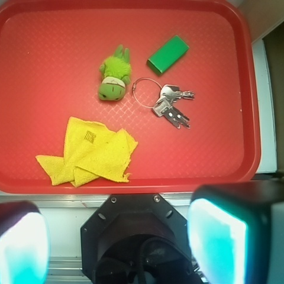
- Could you tell me the width of the block @ (167,54)?
- Around 3.0 cm, I'd say.
- How far away from the viewer does the plush @ (114,80) sit?
- The camera is 26.3 cm from the plush @ (114,80).
- what depth is the block @ (167,54) at
- Close to 28.7 cm.
- What depth does the camera see the tray @ (23,89) at?
- Maybe 29.0 cm.
